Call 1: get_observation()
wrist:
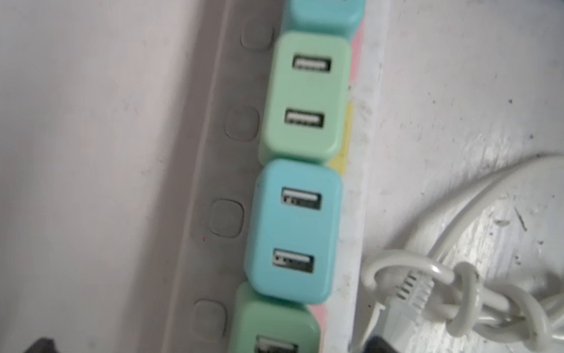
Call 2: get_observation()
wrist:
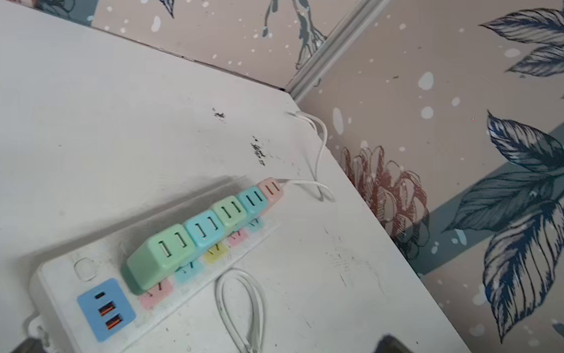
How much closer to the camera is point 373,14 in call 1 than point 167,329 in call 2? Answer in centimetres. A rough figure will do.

12

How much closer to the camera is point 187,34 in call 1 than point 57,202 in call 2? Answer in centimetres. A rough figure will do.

8

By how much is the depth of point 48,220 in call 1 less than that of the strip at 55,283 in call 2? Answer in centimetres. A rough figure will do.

4

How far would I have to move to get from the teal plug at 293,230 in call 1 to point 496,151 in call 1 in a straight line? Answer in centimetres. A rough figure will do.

14

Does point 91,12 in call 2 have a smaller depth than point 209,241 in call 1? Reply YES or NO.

NO

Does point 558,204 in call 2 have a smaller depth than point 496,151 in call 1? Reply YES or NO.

NO

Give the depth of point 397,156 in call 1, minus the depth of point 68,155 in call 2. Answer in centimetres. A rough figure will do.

-12

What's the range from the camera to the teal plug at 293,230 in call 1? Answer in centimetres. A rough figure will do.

11

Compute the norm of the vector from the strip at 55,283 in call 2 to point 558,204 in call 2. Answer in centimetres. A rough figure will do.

74

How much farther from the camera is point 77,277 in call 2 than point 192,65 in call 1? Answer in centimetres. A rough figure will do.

4

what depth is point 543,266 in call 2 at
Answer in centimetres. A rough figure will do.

67

